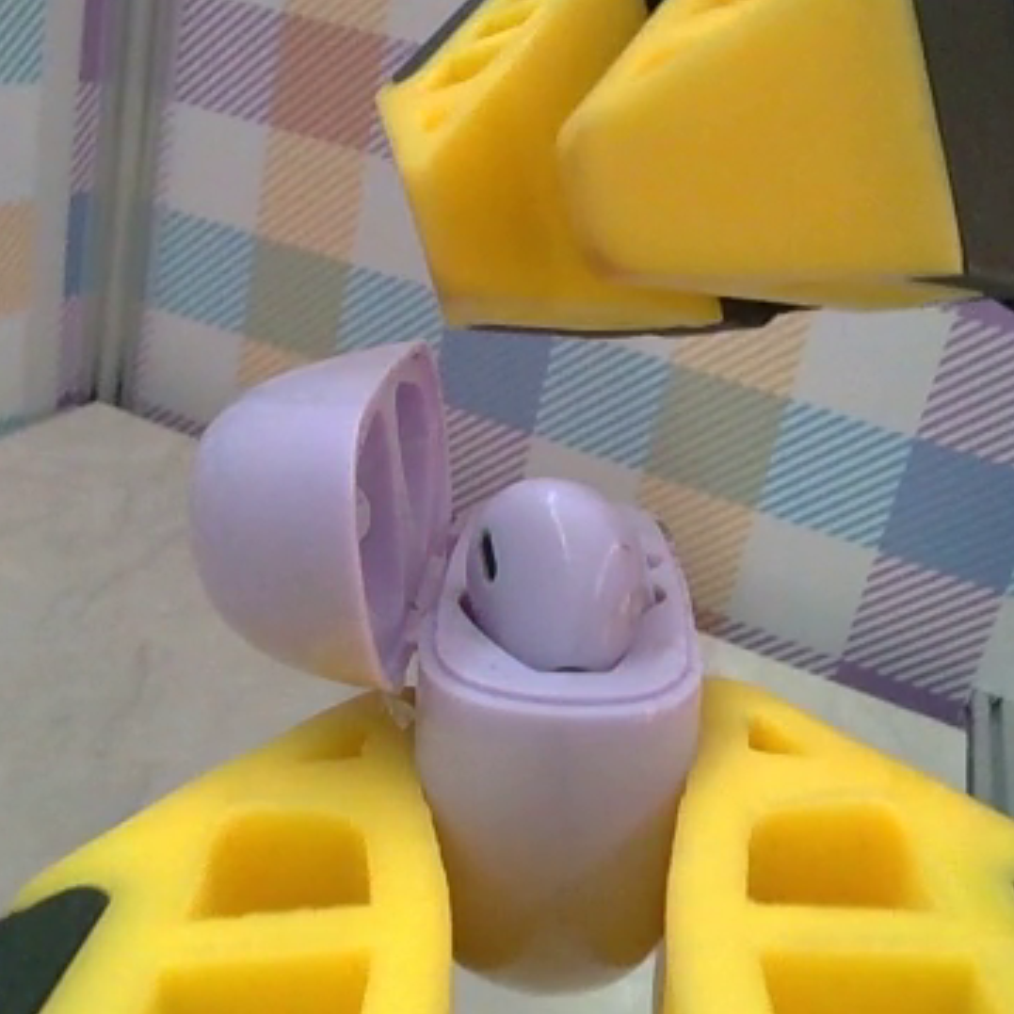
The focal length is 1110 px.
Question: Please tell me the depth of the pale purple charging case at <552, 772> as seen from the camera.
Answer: 6.9 cm

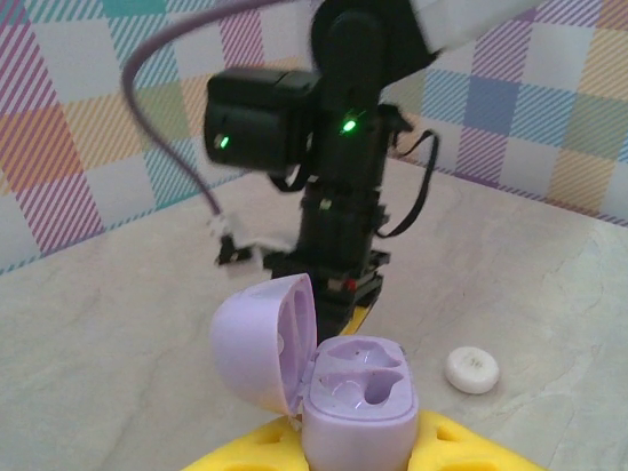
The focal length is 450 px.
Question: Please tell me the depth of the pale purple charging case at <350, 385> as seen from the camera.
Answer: 8.5 cm

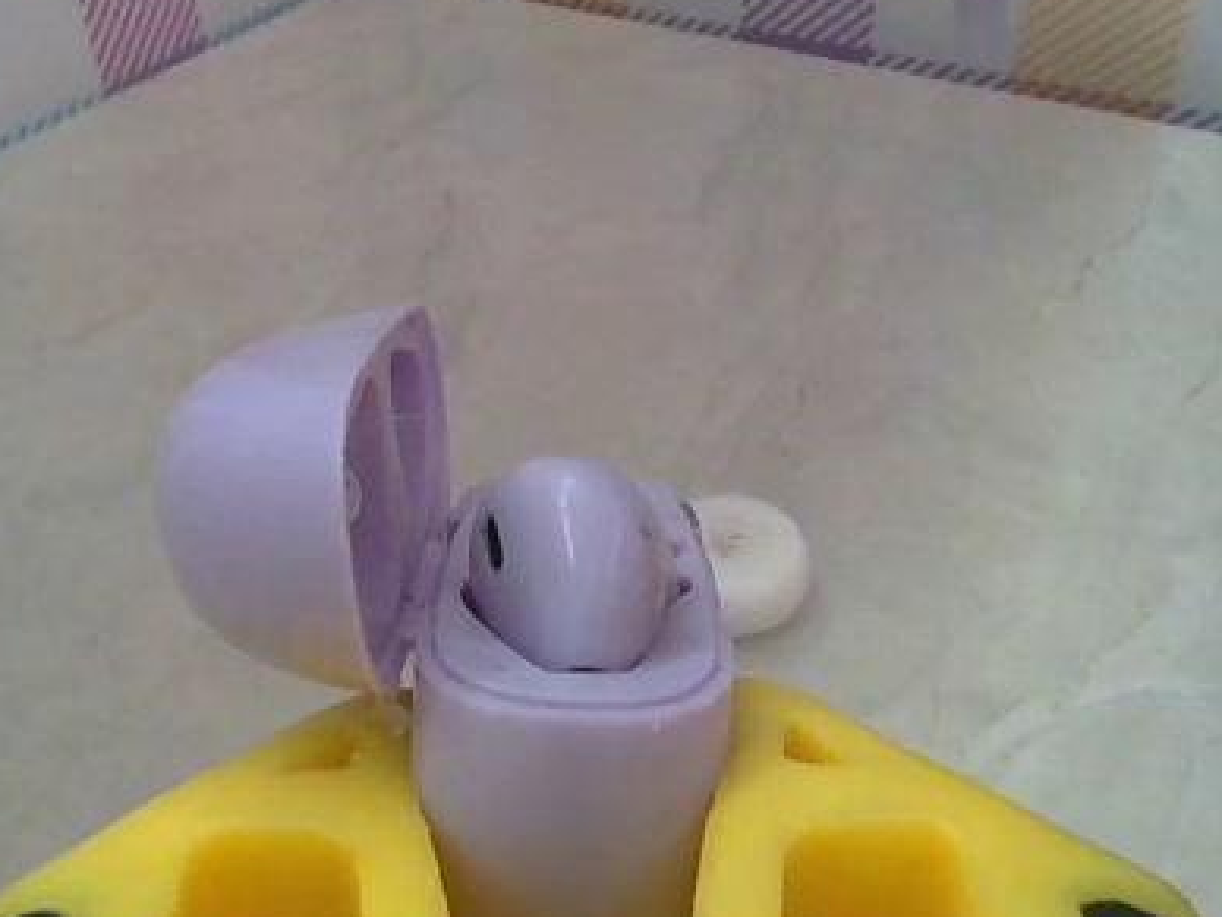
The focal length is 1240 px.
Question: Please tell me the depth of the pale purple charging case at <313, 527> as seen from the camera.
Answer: 6.9 cm

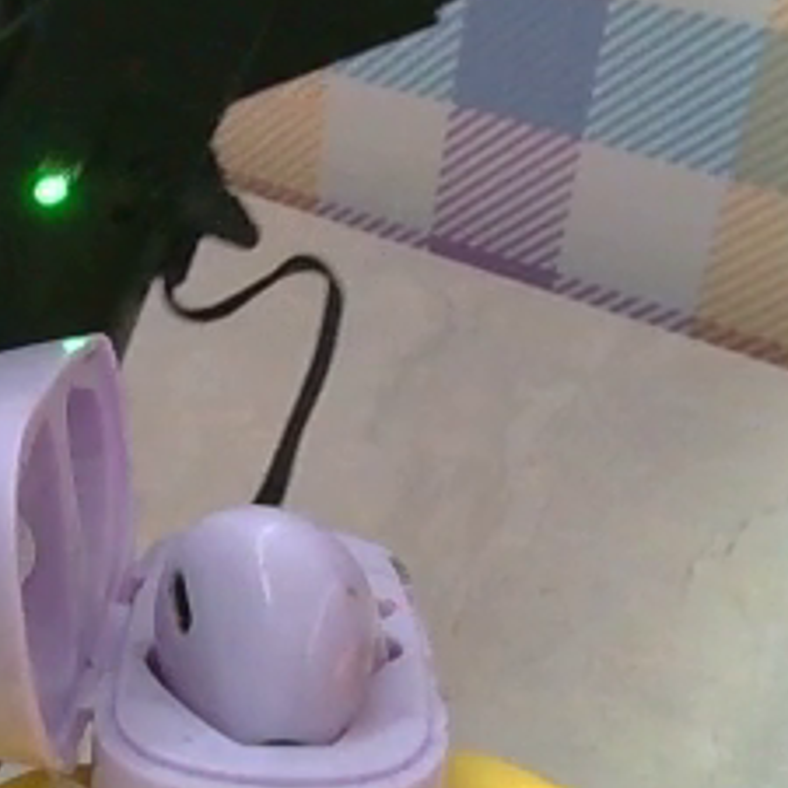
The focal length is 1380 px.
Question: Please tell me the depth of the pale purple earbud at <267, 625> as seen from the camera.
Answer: 7.5 cm

